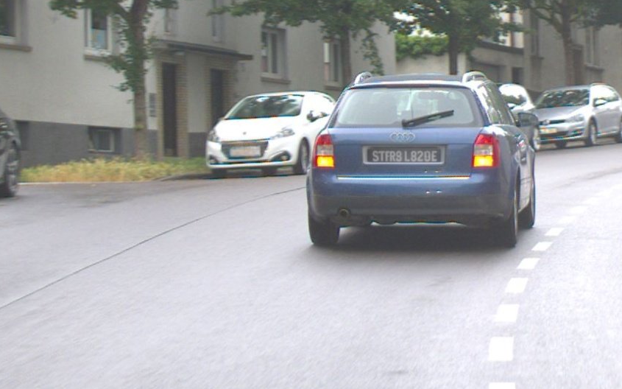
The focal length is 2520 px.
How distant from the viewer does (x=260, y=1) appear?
51878 mm

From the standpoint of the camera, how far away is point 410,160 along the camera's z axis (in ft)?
63.8

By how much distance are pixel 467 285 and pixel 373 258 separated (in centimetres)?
276

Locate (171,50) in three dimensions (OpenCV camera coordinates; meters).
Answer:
(-2.47, -2.52, 44.61)

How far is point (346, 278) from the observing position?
57.7 feet

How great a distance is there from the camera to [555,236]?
21.9 m

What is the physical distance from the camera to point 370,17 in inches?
2058

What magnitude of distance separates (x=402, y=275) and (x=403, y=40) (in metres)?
47.7

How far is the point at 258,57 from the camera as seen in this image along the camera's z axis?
5665cm

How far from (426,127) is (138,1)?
25309 mm

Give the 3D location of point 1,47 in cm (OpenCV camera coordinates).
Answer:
(-567, -267, 4623)

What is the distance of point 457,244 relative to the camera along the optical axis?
20874 mm

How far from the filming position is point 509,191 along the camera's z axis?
19.8 meters

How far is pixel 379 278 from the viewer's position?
17762 millimetres

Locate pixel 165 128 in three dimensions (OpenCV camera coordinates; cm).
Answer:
(-260, -117, 4499)
